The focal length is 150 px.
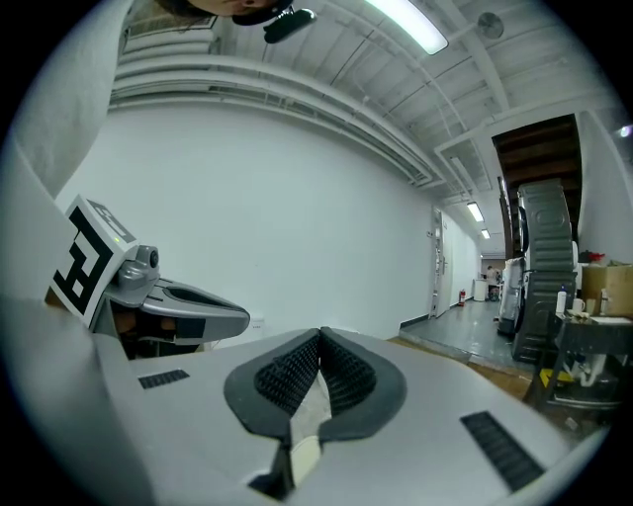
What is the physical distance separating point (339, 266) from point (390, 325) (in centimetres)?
114.4

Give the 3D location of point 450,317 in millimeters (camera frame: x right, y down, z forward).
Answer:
(2455, 1194, 2169)

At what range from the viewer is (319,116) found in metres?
1.234

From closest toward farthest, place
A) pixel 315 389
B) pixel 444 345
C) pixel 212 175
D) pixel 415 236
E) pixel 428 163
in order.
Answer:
pixel 212 175 < pixel 315 389 < pixel 444 345 < pixel 428 163 < pixel 415 236

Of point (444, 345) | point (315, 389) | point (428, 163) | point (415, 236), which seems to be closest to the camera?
point (315, 389)

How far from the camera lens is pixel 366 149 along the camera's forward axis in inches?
65.47

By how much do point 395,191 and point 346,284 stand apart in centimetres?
146.8

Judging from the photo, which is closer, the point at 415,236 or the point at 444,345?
the point at 444,345

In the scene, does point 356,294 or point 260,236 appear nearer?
point 260,236

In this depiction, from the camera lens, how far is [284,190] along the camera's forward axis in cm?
120.2

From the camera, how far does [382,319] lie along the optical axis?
1677mm

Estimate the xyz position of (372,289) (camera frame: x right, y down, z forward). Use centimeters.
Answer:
(58.3, 38.7, 160.1)

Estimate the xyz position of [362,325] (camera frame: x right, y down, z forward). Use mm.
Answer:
(467, 787, 1533)

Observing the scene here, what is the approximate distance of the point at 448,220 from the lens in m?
2.613

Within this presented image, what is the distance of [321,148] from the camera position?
137.5 centimetres

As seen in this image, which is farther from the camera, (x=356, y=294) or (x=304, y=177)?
(x=356, y=294)

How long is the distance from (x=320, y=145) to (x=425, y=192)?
2148 mm

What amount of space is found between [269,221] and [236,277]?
1.632 ft

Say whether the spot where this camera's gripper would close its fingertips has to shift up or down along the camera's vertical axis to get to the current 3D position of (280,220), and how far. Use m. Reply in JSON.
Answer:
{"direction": "up", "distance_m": 0.328}

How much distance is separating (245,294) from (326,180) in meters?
1.255

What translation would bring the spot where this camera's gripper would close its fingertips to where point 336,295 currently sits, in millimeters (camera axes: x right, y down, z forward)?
(165, 333, 1285)

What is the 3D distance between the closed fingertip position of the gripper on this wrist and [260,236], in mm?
1123

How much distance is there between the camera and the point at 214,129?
36.22 inches

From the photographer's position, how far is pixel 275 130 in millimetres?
1162

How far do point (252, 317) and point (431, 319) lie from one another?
9.261 ft

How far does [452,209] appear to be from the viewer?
288.7cm

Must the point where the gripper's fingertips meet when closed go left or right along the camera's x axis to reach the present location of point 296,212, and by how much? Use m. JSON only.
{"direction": "left", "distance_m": 0.197}
